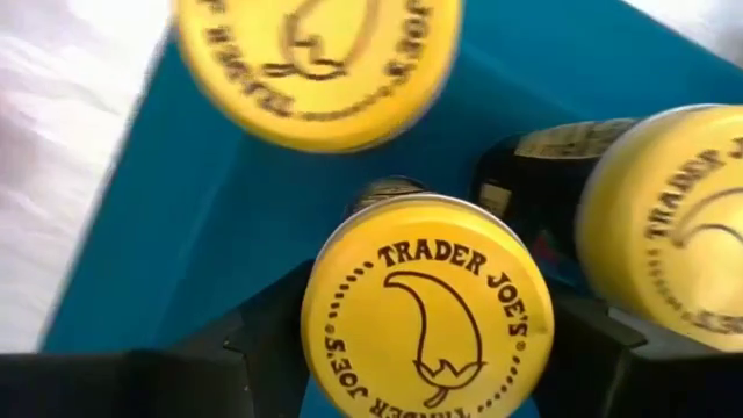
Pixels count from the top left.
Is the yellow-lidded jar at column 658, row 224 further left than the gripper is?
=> no
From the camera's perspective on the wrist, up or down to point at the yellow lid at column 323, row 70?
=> up
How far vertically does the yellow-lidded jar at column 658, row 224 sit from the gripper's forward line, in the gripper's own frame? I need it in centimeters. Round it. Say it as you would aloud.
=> three centimetres up
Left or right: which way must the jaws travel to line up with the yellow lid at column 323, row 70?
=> left
